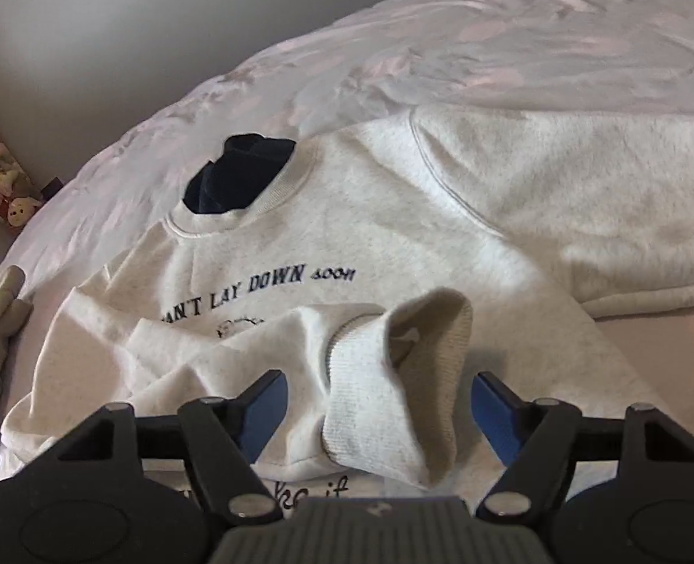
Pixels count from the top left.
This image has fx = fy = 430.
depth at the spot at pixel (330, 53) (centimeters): 70.4
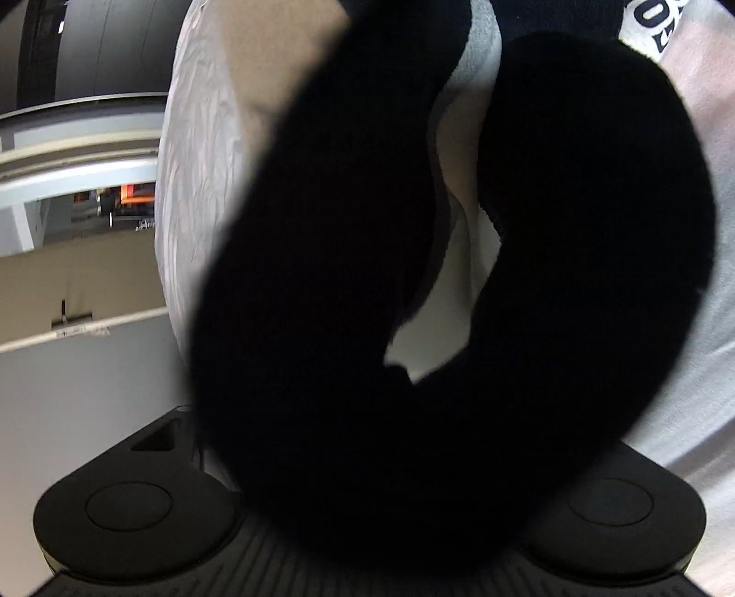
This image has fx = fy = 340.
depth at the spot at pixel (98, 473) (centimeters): 5.1
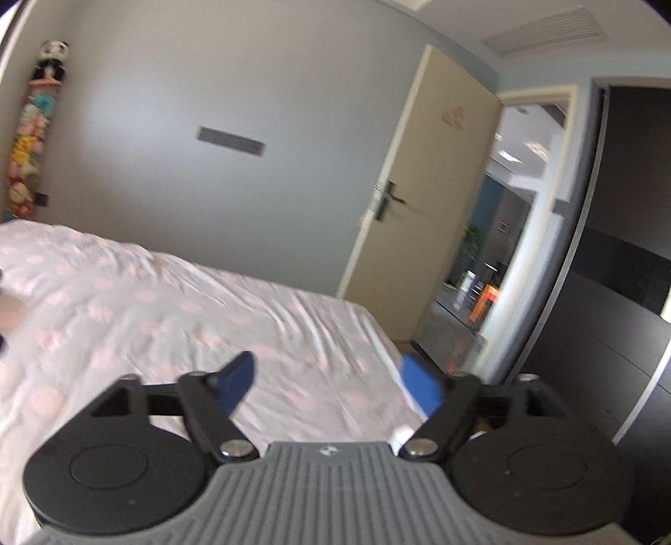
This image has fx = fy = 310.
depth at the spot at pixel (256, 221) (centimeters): 189.9
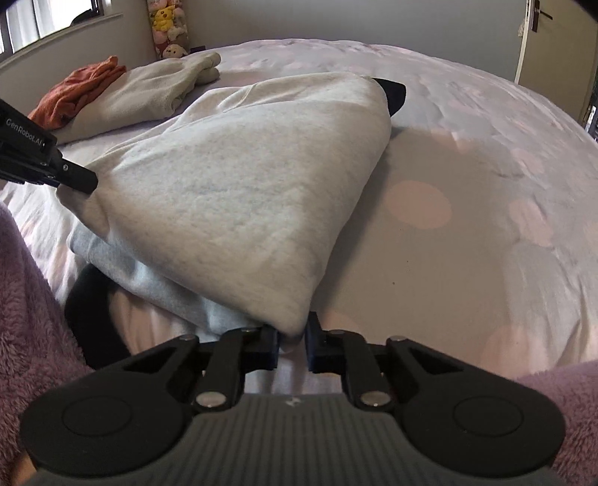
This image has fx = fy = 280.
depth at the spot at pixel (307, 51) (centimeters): 74.3
